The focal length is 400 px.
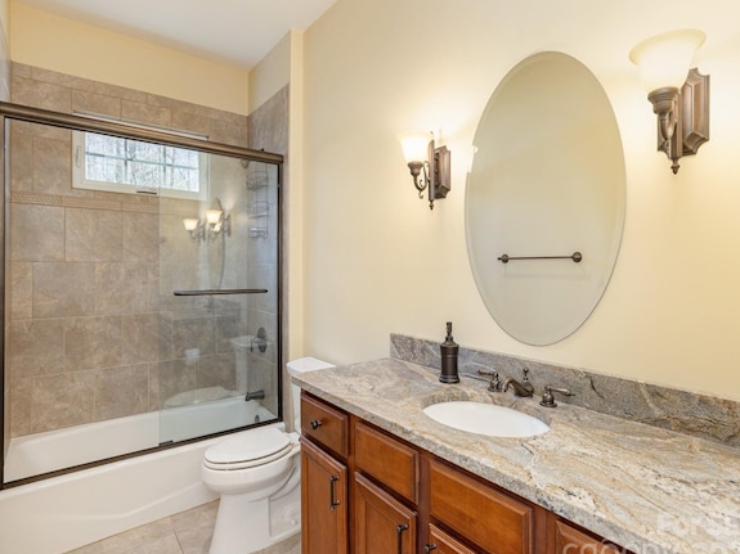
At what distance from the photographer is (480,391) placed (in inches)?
53.6

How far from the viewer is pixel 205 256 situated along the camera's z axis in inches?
107

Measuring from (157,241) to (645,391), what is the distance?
2.99 meters

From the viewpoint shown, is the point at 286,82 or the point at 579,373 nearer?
the point at 579,373

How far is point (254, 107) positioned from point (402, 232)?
81.9 inches

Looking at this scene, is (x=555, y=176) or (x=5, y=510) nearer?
(x=555, y=176)

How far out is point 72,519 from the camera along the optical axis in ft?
6.67

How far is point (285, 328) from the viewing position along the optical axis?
2732 millimetres

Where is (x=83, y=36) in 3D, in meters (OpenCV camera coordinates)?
(-1.89, -1.58, 2.66)

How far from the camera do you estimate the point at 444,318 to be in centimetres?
166

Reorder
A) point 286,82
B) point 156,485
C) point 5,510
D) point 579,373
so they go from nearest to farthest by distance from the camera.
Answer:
point 579,373, point 5,510, point 156,485, point 286,82

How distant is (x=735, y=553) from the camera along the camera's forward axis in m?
0.55

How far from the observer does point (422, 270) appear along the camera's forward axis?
1.77 meters

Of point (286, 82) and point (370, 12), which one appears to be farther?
point (286, 82)

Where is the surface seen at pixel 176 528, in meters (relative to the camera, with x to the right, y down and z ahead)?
(-1.04, 1.37, 2.16)

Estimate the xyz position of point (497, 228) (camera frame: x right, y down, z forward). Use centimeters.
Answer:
(48, -18, 147)

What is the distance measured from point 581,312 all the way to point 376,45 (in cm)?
166

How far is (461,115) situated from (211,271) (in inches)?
76.1

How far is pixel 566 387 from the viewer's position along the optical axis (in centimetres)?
121

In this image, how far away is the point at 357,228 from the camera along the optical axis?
2.17 metres

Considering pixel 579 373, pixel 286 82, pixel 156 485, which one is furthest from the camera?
pixel 286 82

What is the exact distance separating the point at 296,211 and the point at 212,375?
131cm

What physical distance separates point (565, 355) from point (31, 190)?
3102 mm
